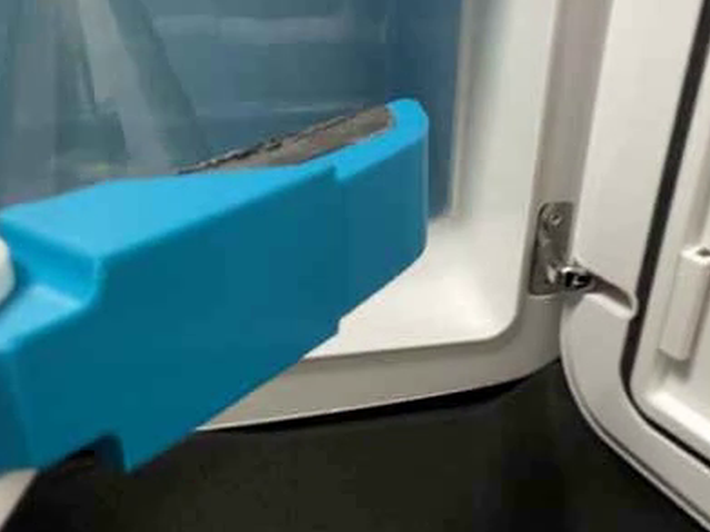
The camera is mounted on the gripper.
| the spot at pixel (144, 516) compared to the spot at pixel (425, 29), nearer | the spot at pixel (144, 516) |
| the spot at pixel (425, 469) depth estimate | 0.255 metres |
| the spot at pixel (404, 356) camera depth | 0.268 metres |
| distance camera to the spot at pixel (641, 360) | 0.227 metres |
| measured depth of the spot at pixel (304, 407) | 0.273 metres |
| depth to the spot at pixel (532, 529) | 0.234 metres |
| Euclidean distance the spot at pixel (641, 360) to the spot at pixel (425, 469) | 0.077 metres |
